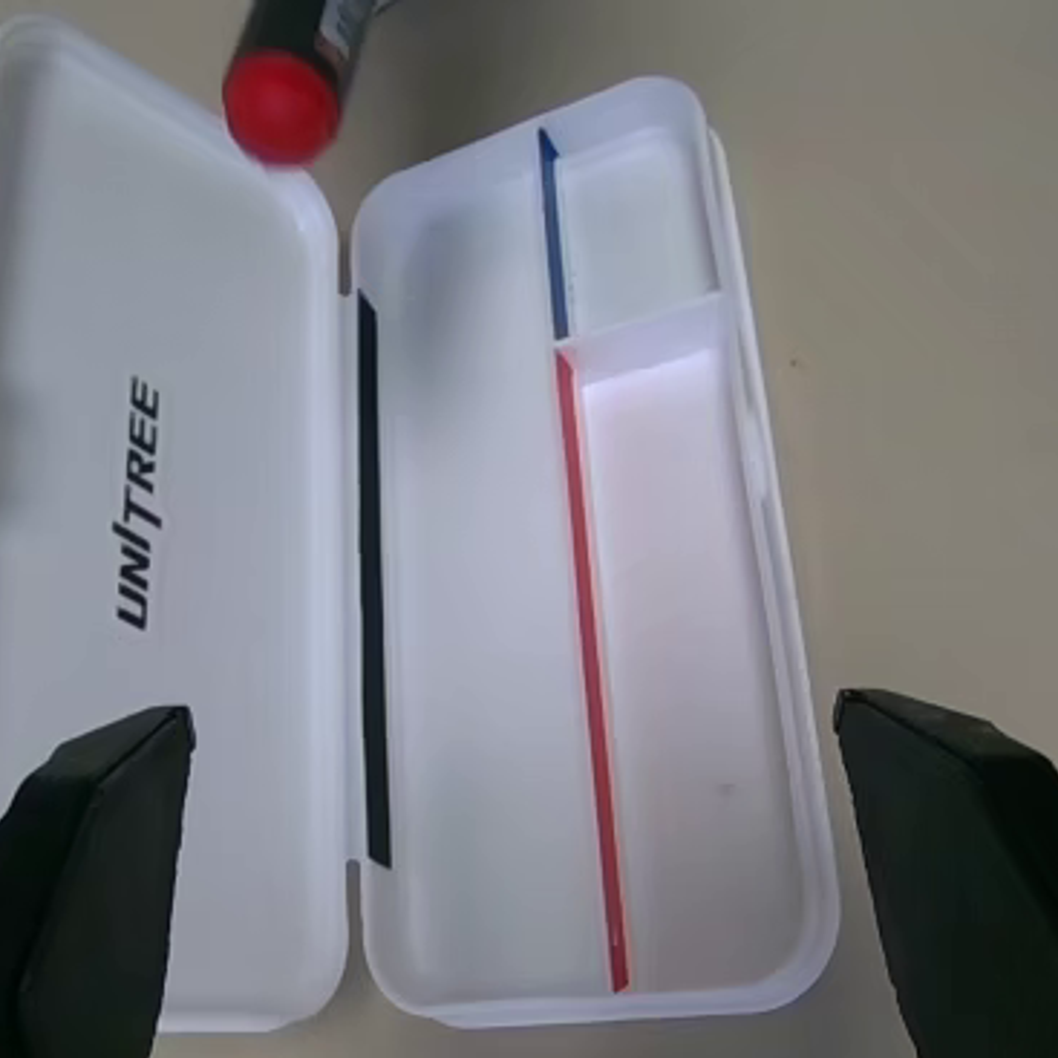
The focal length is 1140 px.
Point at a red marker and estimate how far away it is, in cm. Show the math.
Location: (298, 50)
Edge pixels: (235, 56), (348, 90)
Span in the image = sqrt((348 - 235)^2 + (90 - 56)^2) = 118 px
Actual span: about 1.9 cm
Distance from the camera = focal length * actual span / span in the image = 1140 * 1.9 / 118 = 18.4 cm
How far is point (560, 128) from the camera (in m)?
0.25
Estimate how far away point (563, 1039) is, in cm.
20.3
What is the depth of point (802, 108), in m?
0.24
